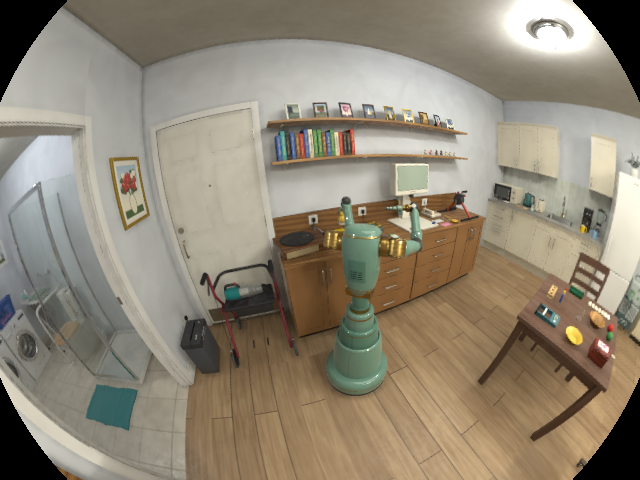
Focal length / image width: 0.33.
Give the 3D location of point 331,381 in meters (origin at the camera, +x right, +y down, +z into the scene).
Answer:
(0.084, 1.033, 1.291)

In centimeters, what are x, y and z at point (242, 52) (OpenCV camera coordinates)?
(-66.1, -160.0, 119.5)

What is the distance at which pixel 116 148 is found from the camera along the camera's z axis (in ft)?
2.760

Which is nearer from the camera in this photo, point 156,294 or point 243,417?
point 243,417

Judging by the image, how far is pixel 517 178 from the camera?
242.6cm

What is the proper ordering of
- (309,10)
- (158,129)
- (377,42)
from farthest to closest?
1. (377,42)
2. (158,129)
3. (309,10)

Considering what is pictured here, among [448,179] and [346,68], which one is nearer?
[346,68]

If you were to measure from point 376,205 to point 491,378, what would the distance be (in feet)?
6.582

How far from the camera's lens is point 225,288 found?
4.975ft

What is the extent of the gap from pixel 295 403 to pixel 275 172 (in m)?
1.856

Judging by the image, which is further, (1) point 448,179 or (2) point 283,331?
(1) point 448,179

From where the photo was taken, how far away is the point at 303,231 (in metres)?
1.769

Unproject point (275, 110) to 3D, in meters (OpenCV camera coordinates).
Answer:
(-0.372, -1.083, 1.498)

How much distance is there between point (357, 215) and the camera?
206.9 cm

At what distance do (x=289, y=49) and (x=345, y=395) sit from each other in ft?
9.413

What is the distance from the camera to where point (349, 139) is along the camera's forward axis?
1589mm

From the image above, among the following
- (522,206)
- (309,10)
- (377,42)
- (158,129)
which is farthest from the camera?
(522,206)

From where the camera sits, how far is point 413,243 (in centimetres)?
105.6

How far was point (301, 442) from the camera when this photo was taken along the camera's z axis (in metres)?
0.917

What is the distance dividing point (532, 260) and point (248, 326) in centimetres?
407.6

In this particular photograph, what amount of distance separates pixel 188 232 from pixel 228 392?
1414mm

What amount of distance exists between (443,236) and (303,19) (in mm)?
2321

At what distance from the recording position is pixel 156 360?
56.90 inches
